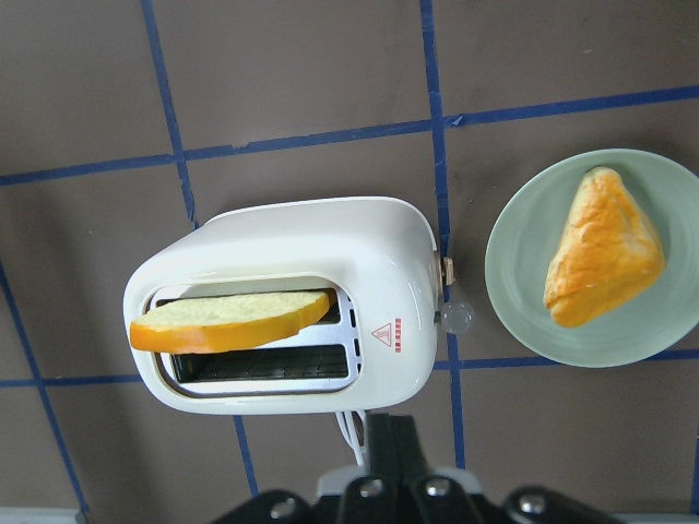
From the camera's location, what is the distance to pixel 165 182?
0.498m

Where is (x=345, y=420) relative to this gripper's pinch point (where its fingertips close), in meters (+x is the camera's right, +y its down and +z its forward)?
(-0.022, 0.113, 0.381)

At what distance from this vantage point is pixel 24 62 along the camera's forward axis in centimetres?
47.9

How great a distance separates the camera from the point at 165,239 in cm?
51.7

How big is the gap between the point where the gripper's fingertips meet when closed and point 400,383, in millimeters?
185

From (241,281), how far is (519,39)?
0.297 metres

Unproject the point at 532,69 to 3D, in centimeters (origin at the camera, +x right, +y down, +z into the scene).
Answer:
(14.7, -15.8, 41.9)

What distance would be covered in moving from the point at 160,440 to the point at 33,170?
0.333 m

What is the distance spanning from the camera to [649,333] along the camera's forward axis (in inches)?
18.05

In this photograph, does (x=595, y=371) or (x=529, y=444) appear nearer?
(x=595, y=371)

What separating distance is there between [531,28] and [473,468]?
1.440 feet

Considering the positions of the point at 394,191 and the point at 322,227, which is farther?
the point at 394,191

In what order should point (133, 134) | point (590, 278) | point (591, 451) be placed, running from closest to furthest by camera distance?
1. point (590, 278)
2. point (133, 134)
3. point (591, 451)

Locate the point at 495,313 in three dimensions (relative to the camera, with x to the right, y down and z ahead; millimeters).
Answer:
(135, 53, 490)

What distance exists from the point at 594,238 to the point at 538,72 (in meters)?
0.145

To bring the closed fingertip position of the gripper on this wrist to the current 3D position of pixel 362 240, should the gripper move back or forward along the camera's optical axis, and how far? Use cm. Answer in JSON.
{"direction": "forward", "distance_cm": 17.4}

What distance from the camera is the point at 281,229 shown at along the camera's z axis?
0.375 m

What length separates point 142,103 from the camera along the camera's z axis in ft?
1.559

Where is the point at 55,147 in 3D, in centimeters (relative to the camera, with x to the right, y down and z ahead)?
(-30.0, -11.1, 50.2)

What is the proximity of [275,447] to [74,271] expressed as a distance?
29.5 centimetres

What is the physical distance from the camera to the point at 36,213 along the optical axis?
529 millimetres

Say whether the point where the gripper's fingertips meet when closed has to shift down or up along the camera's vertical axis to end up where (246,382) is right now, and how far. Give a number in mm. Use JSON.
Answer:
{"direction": "down", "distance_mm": 30}

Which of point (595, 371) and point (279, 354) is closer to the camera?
point (279, 354)

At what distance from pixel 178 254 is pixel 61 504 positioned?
51.8 cm

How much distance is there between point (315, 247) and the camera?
332 millimetres

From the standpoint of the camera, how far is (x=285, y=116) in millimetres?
460

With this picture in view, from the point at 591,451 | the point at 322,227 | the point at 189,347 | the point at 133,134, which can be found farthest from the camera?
the point at 591,451
